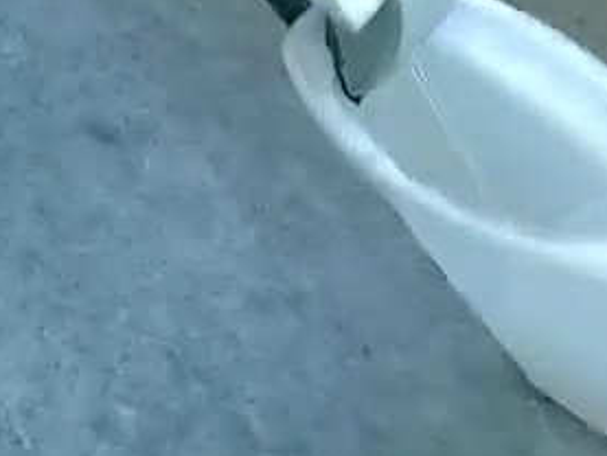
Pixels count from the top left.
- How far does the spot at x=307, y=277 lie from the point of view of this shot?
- Looks like 40.1 centimetres.
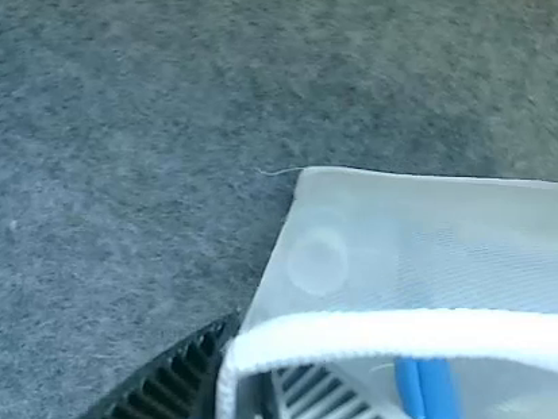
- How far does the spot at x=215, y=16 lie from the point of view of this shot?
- Looks like 32.5 centimetres.
